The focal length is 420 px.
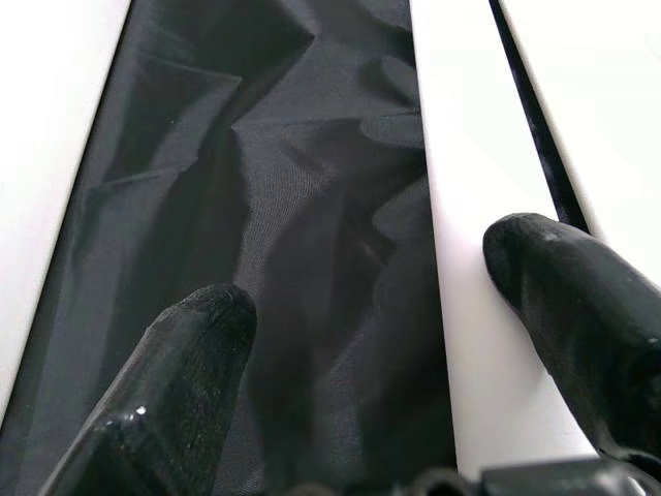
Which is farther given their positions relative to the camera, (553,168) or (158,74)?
(158,74)

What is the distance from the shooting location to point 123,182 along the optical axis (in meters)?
0.195

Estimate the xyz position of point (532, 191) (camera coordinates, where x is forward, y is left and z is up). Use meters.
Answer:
(0.106, -0.051, 0.013)

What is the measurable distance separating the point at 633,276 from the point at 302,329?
0.291ft

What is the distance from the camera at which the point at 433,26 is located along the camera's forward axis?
14.7 cm

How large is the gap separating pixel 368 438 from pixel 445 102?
0.098 m

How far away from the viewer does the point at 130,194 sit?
0.624 feet

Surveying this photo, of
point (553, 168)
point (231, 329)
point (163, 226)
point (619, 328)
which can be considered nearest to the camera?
point (619, 328)

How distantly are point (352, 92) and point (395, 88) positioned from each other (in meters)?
0.020

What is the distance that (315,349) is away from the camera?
125 mm

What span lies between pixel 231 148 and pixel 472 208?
11.9 cm

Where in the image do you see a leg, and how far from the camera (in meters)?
(465, 207), 0.109 meters

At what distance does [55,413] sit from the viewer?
0.133m

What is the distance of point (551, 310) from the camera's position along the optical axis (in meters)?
0.074

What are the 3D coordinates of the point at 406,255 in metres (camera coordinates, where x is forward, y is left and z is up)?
(0.138, -0.025, -0.004)

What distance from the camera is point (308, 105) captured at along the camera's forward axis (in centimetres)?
19.4

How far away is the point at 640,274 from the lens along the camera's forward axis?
0.215ft

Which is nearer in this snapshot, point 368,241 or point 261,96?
point 368,241
